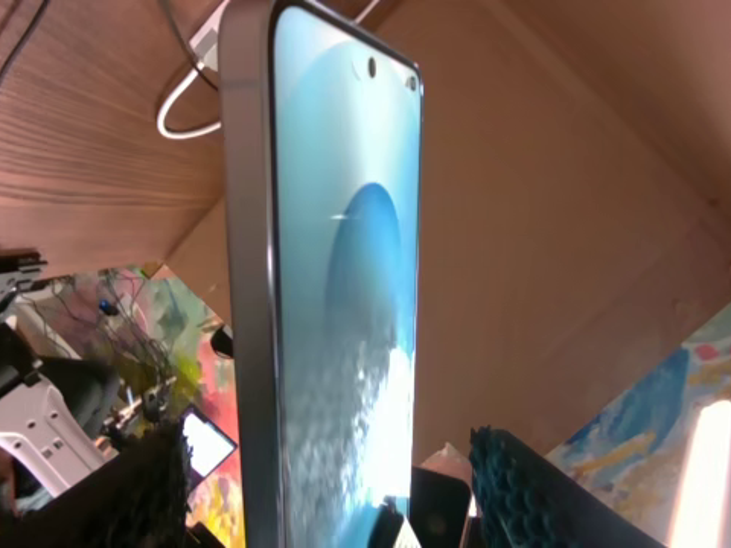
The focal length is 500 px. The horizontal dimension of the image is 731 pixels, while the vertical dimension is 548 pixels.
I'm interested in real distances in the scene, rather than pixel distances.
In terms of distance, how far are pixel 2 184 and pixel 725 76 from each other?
2.665ft

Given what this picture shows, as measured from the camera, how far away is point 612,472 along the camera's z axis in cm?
253.1

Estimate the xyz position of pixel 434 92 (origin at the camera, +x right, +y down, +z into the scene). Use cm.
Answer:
(12.0, -31.7, 86.7)

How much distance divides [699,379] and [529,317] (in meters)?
2.18

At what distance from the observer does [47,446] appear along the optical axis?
0.42 m

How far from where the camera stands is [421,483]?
0.22 m

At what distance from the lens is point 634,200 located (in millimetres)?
844

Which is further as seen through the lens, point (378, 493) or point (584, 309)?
point (584, 309)

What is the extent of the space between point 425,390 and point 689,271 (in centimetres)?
49.2

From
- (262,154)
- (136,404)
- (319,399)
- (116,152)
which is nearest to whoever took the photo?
(262,154)

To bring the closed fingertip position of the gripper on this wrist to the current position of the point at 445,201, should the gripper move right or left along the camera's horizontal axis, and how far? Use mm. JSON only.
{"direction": "right", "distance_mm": 146}

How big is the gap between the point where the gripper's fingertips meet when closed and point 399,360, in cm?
3.6

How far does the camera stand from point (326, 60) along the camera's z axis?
0.08 meters

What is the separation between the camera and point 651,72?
70.8 cm

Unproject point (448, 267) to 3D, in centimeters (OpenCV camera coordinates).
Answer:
(14.8, -1.2, 89.9)

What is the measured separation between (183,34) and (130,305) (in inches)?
89.44

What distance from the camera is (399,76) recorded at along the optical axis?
0.10 m

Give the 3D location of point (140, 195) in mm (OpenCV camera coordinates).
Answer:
(-319, -111, 683)

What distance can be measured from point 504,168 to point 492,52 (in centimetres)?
19.6

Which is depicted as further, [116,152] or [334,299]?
[116,152]

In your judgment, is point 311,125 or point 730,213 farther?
point 730,213

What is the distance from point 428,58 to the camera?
0.86 m

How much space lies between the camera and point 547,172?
0.86 meters

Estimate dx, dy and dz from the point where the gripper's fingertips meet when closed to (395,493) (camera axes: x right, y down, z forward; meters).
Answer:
(0.014, 0.025, 0.036)

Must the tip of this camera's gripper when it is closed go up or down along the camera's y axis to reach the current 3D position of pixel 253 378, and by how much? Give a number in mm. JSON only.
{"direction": "up", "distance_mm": 18}

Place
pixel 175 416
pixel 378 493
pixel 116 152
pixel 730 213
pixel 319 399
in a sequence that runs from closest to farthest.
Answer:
pixel 319 399 < pixel 378 493 < pixel 116 152 < pixel 730 213 < pixel 175 416

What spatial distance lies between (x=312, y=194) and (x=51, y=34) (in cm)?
41.2
